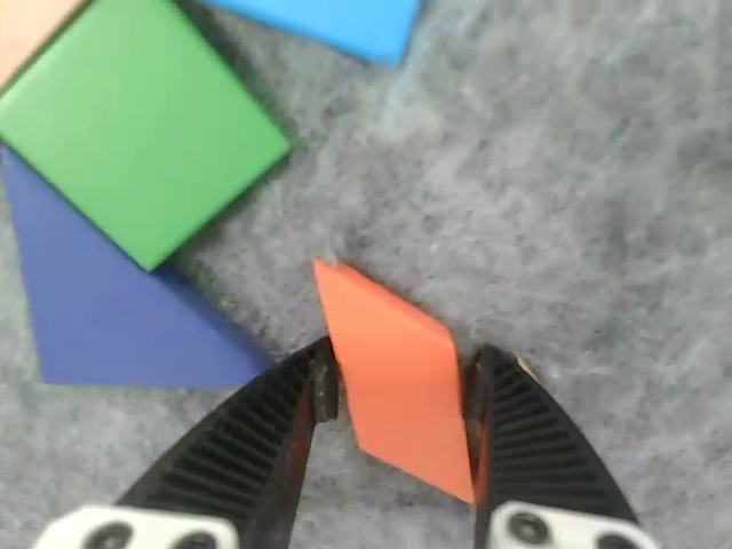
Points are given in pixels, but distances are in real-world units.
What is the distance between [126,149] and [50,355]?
0.046 metres

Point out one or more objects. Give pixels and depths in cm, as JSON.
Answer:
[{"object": "orange parallelogram", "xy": [400, 383], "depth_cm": 11.8}, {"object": "dark blue triangle", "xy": [109, 315], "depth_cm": 10.1}, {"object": "green square", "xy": [132, 127], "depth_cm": 8.7}]

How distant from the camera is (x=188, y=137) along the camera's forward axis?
8.9 cm

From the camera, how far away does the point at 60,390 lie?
0.393 feet

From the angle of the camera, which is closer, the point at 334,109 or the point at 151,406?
the point at 334,109

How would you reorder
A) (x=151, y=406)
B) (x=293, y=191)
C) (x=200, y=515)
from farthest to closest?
1. (x=151, y=406)
2. (x=293, y=191)
3. (x=200, y=515)

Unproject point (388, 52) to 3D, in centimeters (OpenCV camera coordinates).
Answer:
(0.5, -3.5, 8.5)

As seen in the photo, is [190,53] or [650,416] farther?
[650,416]

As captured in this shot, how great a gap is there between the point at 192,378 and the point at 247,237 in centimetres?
3.2

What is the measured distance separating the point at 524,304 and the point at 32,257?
0.099 m

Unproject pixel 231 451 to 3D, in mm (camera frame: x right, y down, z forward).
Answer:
(-22, 31, 89)

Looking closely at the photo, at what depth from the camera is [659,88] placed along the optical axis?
0.098 metres

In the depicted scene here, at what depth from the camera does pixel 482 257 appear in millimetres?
110

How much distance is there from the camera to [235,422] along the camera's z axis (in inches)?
3.69

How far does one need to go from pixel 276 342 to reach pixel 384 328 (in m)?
0.025

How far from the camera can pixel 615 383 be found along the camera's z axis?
128 mm

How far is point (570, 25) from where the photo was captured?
0.092 metres

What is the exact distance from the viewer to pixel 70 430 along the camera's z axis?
124mm
